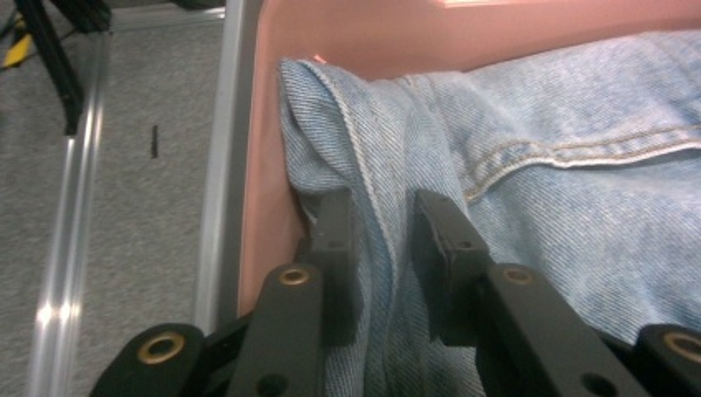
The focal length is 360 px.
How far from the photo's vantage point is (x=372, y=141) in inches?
3.62

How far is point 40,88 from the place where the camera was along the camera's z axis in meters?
0.978

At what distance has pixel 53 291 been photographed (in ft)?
2.689

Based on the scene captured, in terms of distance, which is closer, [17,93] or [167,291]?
[167,291]

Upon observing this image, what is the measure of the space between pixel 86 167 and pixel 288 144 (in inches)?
41.67

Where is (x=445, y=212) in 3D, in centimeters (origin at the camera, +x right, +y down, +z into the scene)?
(2.2, 0.3, 8.5)

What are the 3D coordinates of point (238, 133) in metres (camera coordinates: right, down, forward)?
(-0.023, -0.014, 0.074)

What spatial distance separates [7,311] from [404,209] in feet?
3.591

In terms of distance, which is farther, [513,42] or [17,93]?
[17,93]

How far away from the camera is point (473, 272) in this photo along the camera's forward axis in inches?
2.87

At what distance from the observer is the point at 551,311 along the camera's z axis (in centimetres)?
6.0

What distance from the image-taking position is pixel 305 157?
0.097 meters

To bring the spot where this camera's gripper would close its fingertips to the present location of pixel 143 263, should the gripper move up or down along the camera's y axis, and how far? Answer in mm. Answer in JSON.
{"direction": "down", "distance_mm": 149}

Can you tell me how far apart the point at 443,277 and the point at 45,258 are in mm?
1074

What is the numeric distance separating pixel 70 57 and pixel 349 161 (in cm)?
128.6

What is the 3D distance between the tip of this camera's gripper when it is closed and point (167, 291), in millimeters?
874

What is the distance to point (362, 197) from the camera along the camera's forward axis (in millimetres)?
90

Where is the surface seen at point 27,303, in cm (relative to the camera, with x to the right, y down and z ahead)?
(-73.8, 23.9, 81.2)

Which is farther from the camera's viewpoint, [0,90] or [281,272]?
[0,90]

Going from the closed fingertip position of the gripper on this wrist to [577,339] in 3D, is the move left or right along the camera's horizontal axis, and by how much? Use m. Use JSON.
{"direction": "right", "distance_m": 0.025}

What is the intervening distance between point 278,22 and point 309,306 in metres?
0.075

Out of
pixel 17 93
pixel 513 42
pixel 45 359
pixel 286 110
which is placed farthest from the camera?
pixel 17 93

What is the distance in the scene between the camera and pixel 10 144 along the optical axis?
36.74 inches

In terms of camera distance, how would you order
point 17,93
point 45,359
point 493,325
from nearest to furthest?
point 493,325 < point 45,359 < point 17,93

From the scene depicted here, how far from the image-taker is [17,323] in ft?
2.623

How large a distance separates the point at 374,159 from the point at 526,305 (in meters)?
0.048

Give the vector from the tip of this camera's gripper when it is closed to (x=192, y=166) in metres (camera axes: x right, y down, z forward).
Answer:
(-0.418, -0.091, 0.809)
